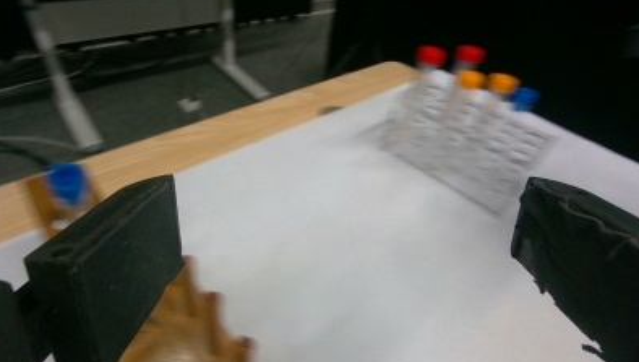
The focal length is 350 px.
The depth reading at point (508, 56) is 108 cm.
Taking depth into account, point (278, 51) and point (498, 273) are 201 cm apart.
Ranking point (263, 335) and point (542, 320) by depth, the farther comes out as point (542, 320).
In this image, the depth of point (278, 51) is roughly 209 cm.
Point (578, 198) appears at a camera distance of 8 cm.
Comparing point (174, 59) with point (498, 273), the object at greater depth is point (174, 59).
